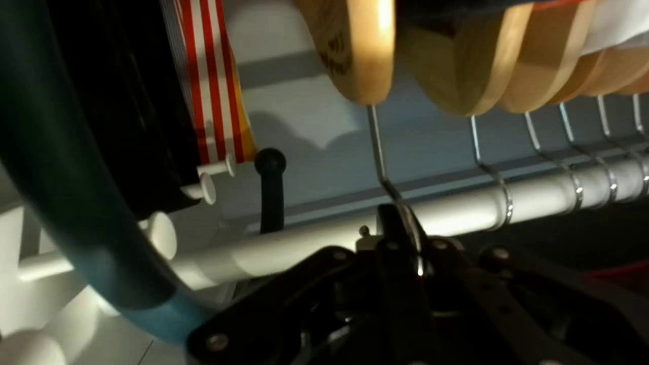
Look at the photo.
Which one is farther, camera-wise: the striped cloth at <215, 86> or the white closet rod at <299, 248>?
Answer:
the striped cloth
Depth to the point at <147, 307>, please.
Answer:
about 4.2in
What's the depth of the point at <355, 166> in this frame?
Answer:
about 19.8in
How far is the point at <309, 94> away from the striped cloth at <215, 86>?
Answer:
about 7.1in
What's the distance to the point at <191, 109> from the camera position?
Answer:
about 12.0in
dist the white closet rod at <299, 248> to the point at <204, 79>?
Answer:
about 6.6in
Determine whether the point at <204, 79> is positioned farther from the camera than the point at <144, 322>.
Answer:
yes
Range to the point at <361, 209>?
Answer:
about 19.5in
